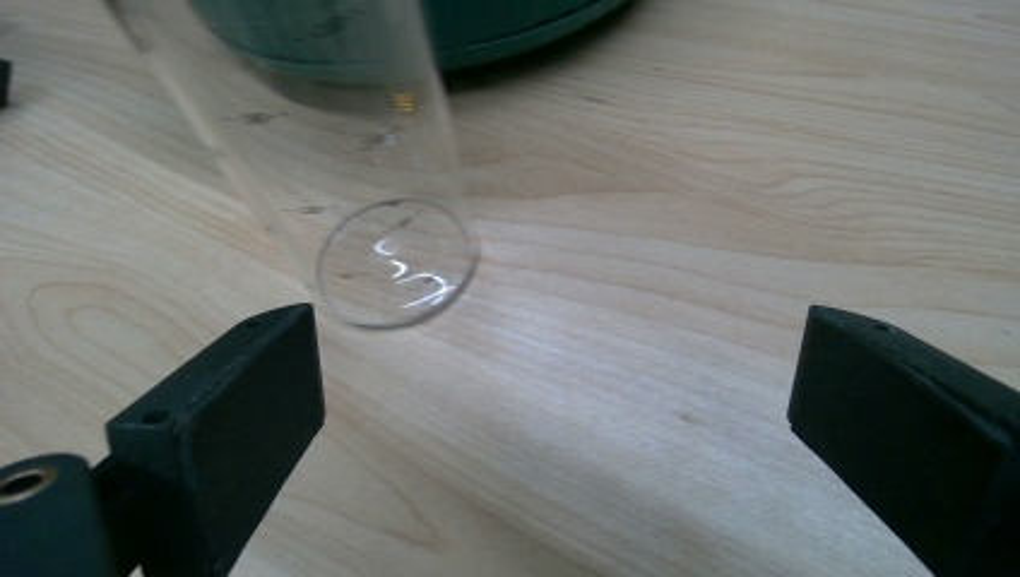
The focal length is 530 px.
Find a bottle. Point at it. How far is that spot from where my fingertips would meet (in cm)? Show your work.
Where the fingertips would meet: pixel (550, 318), depth ≈ 11.2 cm
Bottle: pixel (347, 169), depth ≈ 20.4 cm
Ahead = object depth − fingertip depth = 20.4 − 11.2 = 9.2 cm
Right of the fingertips ≈ -7.2 cm
Down from the fingertips ≈ -5.3 cm
Distance = √(ahead² + right² + down²) = √(9.2² + (-7.2)² + (-5.3)²) = 12.8 cm
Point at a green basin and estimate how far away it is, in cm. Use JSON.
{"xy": [479, 32], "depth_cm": 19.4}
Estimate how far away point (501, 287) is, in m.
0.17
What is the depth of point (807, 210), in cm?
17.7
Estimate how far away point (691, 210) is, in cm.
18.1
